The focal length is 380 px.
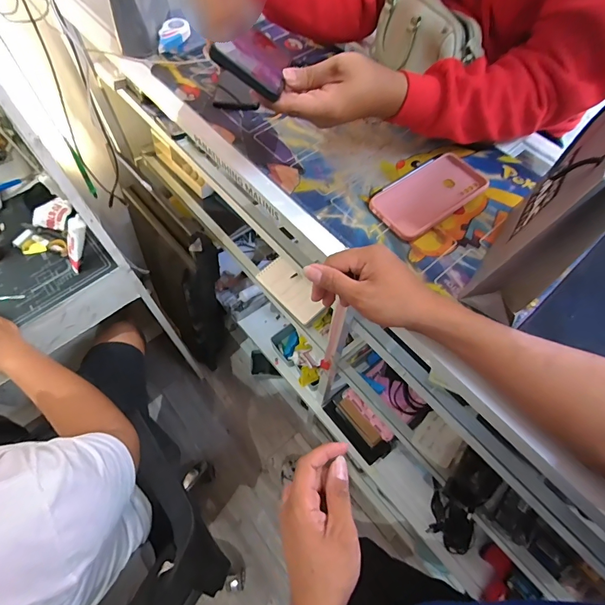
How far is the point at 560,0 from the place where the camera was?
419 millimetres

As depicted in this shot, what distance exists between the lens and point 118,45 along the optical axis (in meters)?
0.645

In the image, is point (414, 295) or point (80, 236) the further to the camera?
point (80, 236)

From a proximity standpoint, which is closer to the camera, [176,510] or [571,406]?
[571,406]

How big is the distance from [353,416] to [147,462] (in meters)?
0.563

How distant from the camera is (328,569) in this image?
0.330 m

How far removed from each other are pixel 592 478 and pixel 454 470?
411 millimetres

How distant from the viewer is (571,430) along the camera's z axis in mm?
335

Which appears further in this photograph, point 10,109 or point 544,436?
point 10,109

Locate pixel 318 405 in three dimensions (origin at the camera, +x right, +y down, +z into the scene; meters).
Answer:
(0.047, 0.305, 1.125)

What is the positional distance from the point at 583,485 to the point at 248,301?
3.258 ft

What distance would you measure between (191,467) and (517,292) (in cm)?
123.6

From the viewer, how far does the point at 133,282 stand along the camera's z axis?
846 mm

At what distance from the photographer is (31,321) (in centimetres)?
74.1

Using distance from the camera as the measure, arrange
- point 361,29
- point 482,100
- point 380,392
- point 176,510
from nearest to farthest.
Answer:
point 482,100
point 361,29
point 176,510
point 380,392

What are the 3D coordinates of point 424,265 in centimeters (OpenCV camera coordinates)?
(15.2, -4.5, 47.1)

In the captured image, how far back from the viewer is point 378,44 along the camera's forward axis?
592mm

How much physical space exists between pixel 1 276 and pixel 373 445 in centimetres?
96.9

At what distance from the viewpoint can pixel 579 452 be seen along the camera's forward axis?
34.0 cm

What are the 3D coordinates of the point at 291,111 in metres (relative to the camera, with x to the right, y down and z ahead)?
(-0.012, -0.206, 0.408)

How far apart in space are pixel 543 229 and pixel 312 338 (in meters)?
0.638

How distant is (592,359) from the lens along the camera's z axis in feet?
1.118

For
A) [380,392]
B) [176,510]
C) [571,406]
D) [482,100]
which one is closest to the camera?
[571,406]
